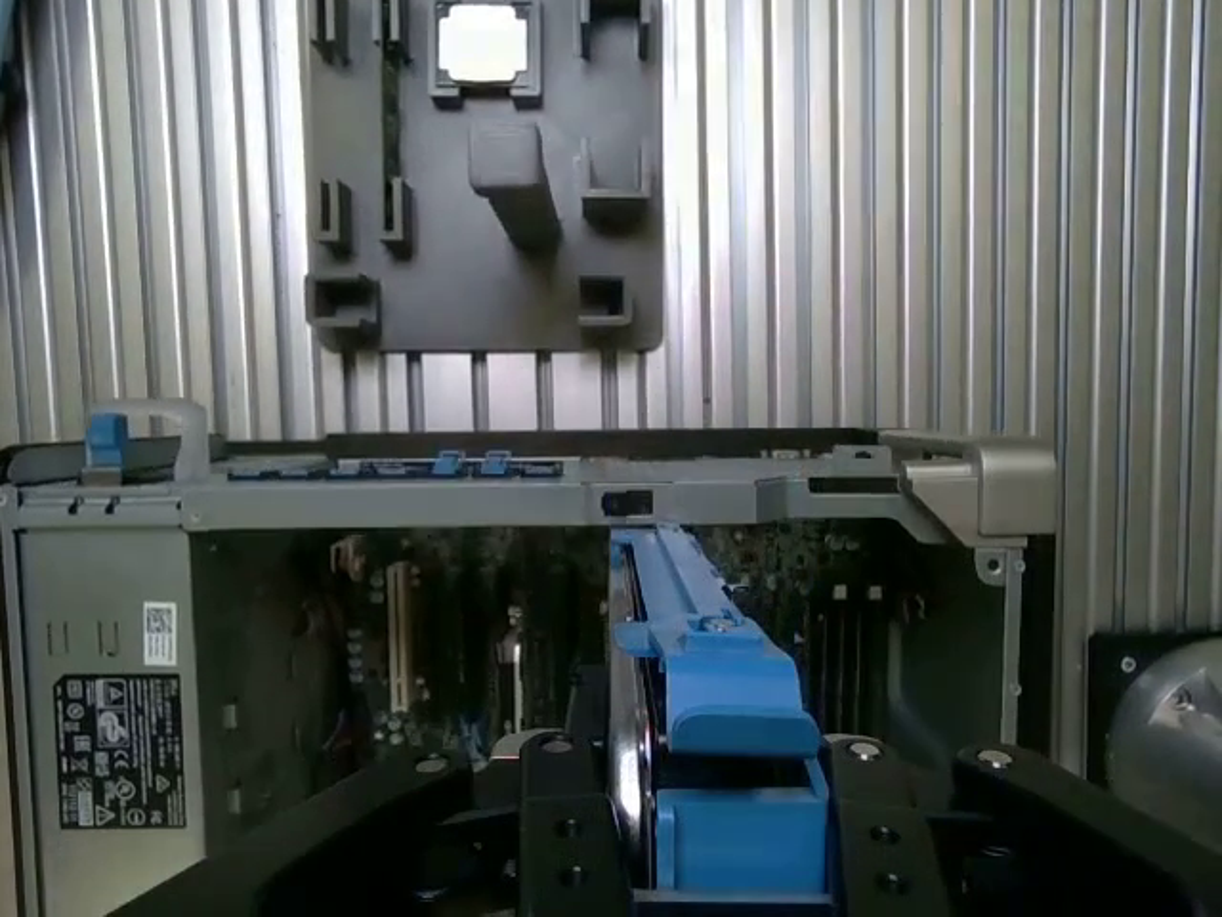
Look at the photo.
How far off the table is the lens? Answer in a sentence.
The lens's height over the table is 457 mm.

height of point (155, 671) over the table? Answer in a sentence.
Relative to the table, the height of point (155, 671) is 164 mm.

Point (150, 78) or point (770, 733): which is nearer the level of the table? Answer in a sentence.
Of point (150, 78) and point (770, 733), point (150, 78) is lower.

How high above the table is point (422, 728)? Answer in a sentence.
Point (422, 728) is 17 mm above the table.

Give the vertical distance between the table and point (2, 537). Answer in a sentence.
Relative to the table, the height of point (2, 537) is 168 mm.

